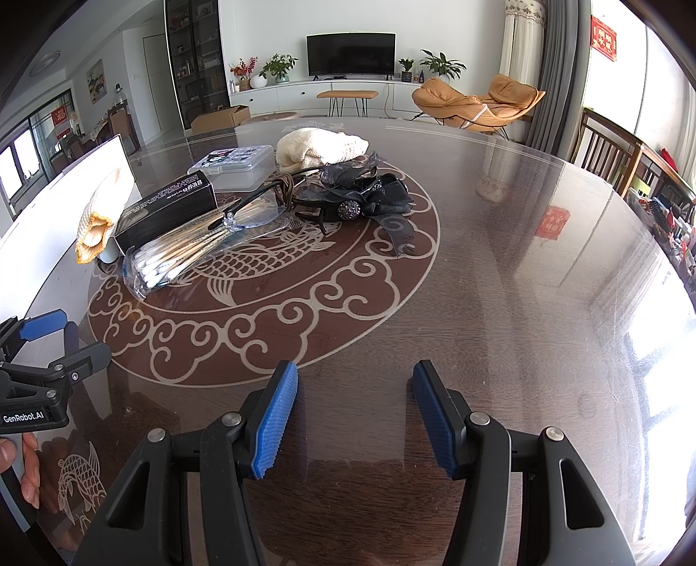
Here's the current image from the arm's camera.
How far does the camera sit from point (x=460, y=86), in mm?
Looks like 1806 millimeters.
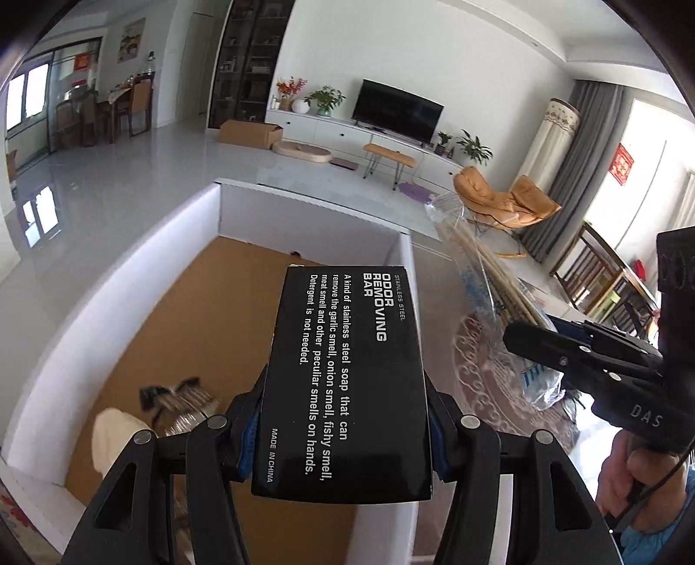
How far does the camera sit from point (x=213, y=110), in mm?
Looks like 2322 millimeters.
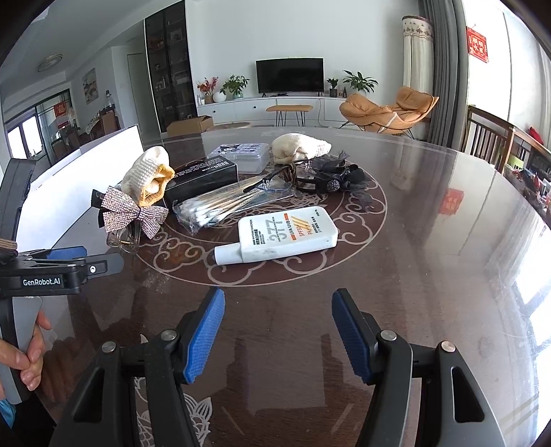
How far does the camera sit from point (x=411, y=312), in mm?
Looks like 128 millimeters.
